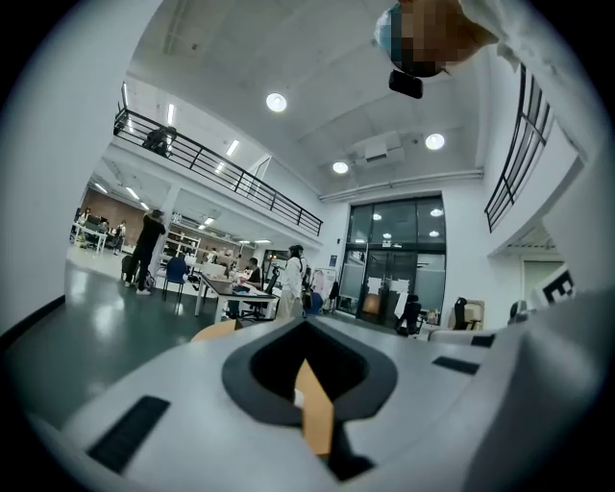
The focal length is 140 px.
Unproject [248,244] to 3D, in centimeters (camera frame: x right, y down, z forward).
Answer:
(-295.3, -7.5, 702.7)

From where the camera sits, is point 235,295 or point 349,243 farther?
point 349,243

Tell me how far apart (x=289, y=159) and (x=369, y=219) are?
3608 millimetres

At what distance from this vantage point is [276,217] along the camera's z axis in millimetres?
4192

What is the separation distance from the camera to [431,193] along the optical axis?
3.603 m

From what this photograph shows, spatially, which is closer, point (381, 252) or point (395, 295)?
point (395, 295)

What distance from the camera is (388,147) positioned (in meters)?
3.371

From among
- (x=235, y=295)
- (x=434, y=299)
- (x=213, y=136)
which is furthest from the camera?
(x=213, y=136)

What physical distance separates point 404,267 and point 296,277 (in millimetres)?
3612

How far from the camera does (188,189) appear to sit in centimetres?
254.3

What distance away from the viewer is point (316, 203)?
6.077 meters

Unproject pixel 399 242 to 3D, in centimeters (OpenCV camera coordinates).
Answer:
(294.3, -10.9, 416.9)

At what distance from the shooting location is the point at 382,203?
4895mm

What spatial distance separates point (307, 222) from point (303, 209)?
1.659ft

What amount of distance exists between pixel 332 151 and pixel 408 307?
204.32 inches

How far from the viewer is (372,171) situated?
4.648 m

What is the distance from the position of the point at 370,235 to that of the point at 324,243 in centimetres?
182.9

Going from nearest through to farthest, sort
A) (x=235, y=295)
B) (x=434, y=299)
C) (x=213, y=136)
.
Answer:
(x=235, y=295)
(x=434, y=299)
(x=213, y=136)

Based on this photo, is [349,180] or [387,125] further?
[349,180]

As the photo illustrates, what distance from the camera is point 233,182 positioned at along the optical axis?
3806 millimetres

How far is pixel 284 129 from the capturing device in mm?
4048

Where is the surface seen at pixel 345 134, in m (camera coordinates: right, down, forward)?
(1.221, -3.557, 3.846)

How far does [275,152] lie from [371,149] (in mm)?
2982
